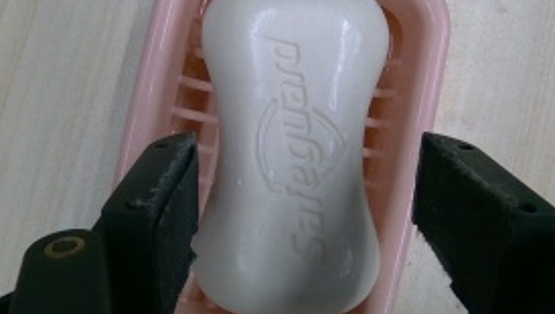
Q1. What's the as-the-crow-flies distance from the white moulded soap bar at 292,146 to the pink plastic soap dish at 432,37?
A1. 5.5 cm

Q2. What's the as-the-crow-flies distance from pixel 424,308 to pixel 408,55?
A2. 9.1 cm

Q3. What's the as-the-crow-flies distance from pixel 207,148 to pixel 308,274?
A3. 5.3 cm

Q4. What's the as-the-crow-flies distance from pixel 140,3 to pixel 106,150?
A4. 5.3 cm

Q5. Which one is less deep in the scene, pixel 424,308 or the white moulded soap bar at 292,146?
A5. the white moulded soap bar at 292,146

